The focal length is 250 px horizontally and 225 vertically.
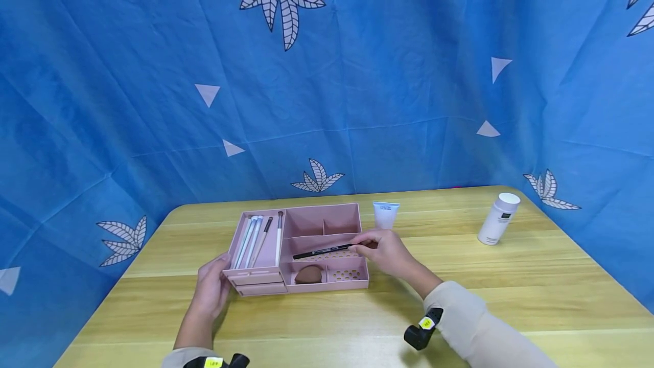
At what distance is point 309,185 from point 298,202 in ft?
0.25

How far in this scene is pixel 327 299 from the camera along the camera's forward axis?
1.564 feet

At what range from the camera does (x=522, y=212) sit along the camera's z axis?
2.021 feet

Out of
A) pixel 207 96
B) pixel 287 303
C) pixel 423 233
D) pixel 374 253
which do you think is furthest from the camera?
pixel 423 233

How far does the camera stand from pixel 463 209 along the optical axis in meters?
0.65

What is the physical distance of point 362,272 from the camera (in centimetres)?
51.6

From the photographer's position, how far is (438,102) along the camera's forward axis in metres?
0.56

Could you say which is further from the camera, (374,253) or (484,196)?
(484,196)

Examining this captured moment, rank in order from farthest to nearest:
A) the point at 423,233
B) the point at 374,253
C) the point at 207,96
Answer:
1. the point at 423,233
2. the point at 207,96
3. the point at 374,253

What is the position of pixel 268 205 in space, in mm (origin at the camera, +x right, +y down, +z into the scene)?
(-167, 71, 731)

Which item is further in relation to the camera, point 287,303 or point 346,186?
point 346,186

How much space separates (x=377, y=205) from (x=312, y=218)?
0.15 m

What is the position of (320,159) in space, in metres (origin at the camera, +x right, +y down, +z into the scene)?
(-0.010, -0.072, 0.662)

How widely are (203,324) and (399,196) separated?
0.56 metres

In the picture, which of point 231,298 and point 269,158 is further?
point 269,158

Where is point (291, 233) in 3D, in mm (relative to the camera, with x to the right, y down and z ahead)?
(-80, 132, 596)

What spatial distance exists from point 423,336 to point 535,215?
484 millimetres

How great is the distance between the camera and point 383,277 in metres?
0.50

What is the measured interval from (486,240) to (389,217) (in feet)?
0.74

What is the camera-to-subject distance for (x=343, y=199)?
733mm

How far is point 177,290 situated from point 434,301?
505 millimetres

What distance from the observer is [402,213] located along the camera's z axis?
653mm

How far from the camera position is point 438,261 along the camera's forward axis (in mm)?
520
